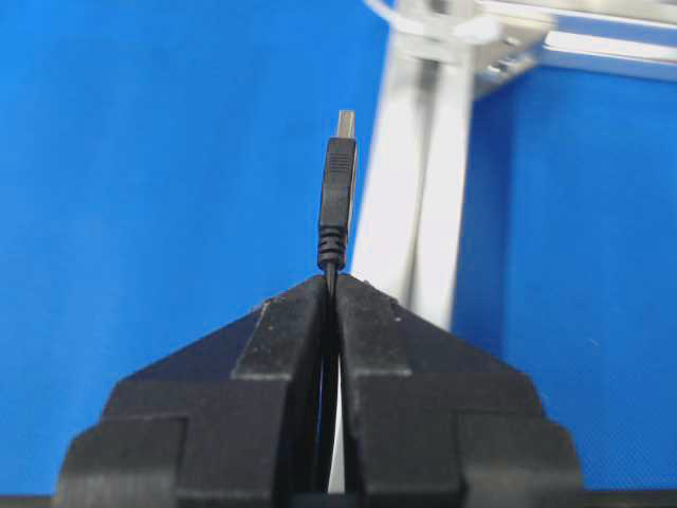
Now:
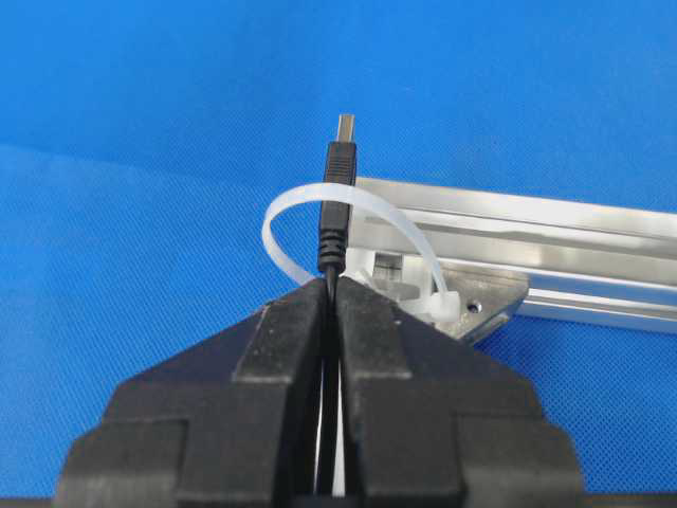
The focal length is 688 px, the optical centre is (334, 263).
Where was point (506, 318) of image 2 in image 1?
[536, 61]
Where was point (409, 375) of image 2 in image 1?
on the gripper
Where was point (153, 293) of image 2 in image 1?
[235, 46]
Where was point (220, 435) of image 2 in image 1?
on the gripper
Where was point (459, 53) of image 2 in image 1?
out of view
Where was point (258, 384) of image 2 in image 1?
on the gripper
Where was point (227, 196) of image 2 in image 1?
out of view
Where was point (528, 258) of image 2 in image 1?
[557, 3]
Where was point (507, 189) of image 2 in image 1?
out of view
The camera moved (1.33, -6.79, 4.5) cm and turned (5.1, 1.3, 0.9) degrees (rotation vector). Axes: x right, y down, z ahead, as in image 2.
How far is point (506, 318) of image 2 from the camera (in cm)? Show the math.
Match in image 1: (536, 61)
Lens distortion: small
Without the rotation = (536, 61) rotated by (-5.1, -1.3, -0.9) degrees = (512, 124)
Shift in y = 124 − 318 = -194 px
Pixels from centre = 124 − 263 = -139 px
Depth = (focal length × move down − pixels from centre × move ahead) ÷ shift = (688 × (-6.79) − (-139) × 4.5) ÷ (-194) = (-4671.52 − (-625.5)) ÷ (-194) = -4046.02 ÷ (-194) = 20.9 cm
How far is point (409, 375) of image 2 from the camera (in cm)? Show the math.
Match in image 1: it moves with the camera, so can't triangulate
Depth by eye ≈ 9.5 cm
